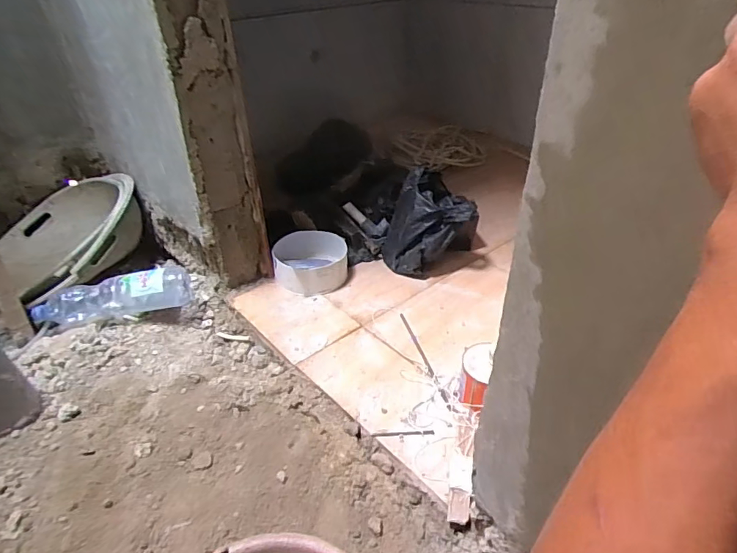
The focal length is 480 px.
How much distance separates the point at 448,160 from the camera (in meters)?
1.755

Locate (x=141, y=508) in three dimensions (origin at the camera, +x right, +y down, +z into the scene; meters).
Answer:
(-0.349, 0.358, 0.735)

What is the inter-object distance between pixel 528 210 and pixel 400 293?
74.8cm

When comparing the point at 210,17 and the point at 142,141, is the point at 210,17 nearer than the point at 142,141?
Yes

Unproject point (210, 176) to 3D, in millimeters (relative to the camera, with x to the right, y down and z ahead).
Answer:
(-334, -212, 1010)

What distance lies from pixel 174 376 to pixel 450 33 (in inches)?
81.88

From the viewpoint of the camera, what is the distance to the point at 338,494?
29.22 inches

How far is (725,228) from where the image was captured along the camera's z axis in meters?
0.189

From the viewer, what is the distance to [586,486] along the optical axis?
8.62 inches

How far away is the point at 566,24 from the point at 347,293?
0.872 m

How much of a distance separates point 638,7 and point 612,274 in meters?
0.169

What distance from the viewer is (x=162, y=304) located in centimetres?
109.0

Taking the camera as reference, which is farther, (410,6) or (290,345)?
(410,6)

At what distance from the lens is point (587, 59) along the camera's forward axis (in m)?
0.301

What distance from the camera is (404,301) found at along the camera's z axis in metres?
1.095

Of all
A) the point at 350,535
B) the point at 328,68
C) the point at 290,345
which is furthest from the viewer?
the point at 328,68

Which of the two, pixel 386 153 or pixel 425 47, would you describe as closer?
pixel 386 153

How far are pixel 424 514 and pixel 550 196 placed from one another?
53.9 centimetres

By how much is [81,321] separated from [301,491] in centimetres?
74.8

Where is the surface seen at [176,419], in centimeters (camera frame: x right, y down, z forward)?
(-35.6, 26.5, 88.3)

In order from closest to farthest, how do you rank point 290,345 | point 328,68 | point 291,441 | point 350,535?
point 350,535 < point 291,441 < point 290,345 < point 328,68

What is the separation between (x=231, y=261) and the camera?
113.6cm

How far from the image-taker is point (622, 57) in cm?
28.4
